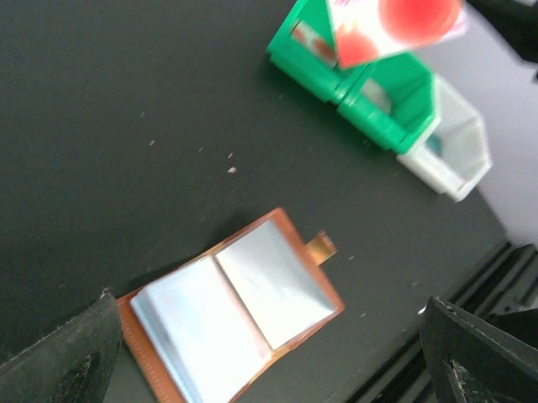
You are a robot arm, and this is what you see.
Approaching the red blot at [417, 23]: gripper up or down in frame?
up
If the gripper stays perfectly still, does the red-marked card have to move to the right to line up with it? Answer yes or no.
no
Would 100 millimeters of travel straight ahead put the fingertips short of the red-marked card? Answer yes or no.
yes
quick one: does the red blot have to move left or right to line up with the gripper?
left
